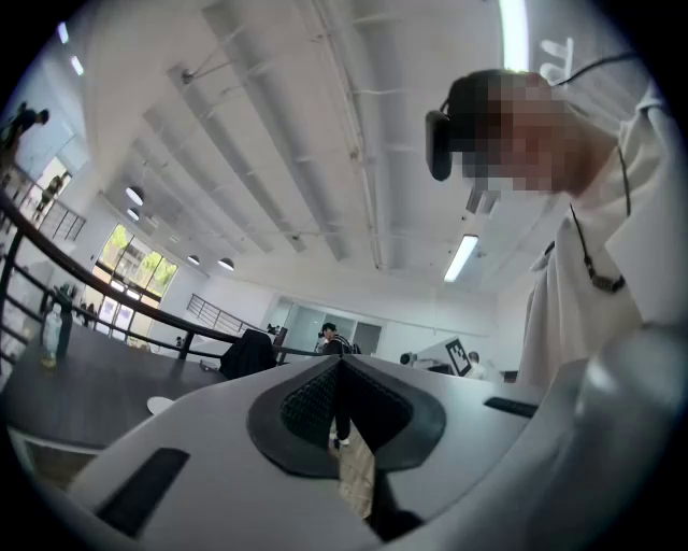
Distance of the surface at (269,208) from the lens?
about 3.61 metres
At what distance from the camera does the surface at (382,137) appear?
about 1.63 metres
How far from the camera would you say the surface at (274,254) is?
about 5.40 metres
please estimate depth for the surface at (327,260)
about 4.80 metres
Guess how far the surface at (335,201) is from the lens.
about 2.95 metres
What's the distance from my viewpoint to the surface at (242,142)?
about 2.24 metres
